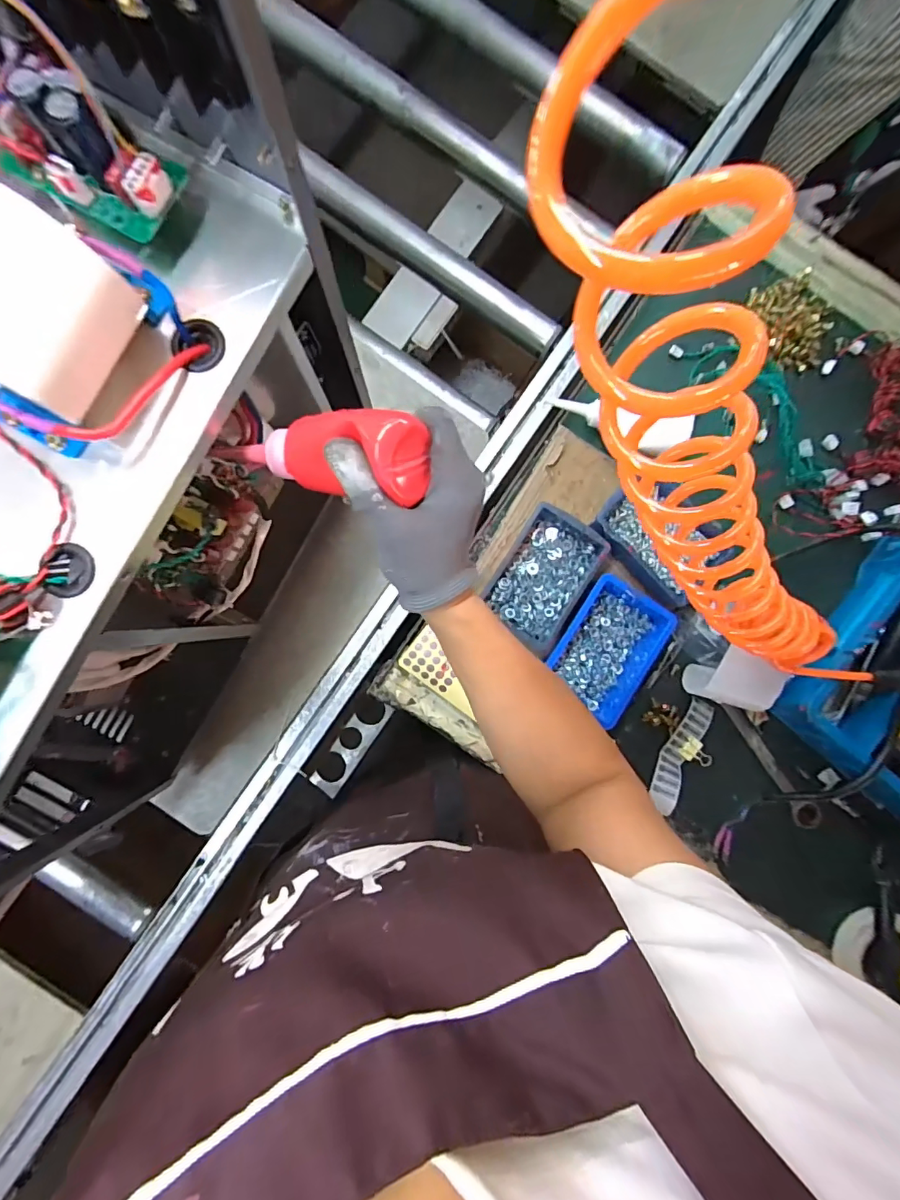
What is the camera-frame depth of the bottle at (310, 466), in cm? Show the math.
Edge pixels: (215, 452), (428, 488)
Physical span across the view ≈ 12.5 cm
Span in pixels = sqrt((428 - 215)^2 + (488 - 452)^2) = 216 px
Focal length ≈ 490 px
Depth = focal length * physical span / span in pixels = 490 * 12.5 / 216 = 28.4 cm
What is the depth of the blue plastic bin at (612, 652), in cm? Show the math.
Edge pixels: (644, 595), (578, 698)
Physical span across the view ≈ 13.9 cm
Span in pixels = sqrt((644 - 578)^2 + (698 - 595)^2) = 122 px
Depth = focal length * physical span / span in pixels = 490 * 13.9 / 122 = 55.8 cm
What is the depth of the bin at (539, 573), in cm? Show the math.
Edge pixels: (581, 522), (513, 633)
Physical span across the view ≈ 14.8 cm
Span in pixels = sqrt((581 - 513)^2 + (633 - 522)^2) = 130 px
Depth = focal length * physical span / span in pixels = 490 * 14.8 / 130 = 55.8 cm
